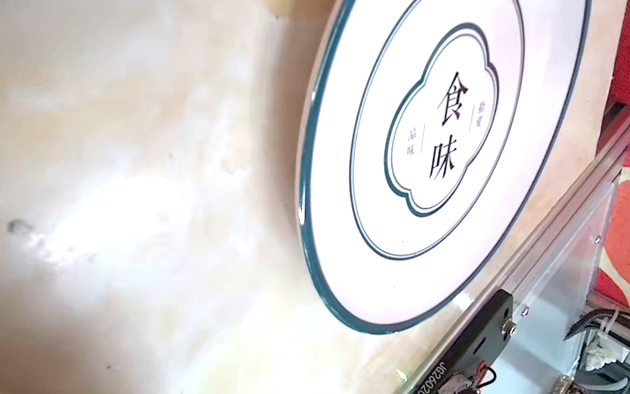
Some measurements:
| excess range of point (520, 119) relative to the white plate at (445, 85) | 52 millimetres |
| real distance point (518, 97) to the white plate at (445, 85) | 67 millimetres |
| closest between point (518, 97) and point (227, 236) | Point (227, 236) |
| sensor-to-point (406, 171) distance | 180 millimetres |
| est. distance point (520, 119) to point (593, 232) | 295 millimetres |
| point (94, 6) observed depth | 92 millimetres |
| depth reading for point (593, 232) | 446 millimetres |
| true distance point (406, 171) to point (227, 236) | 82 millimetres |
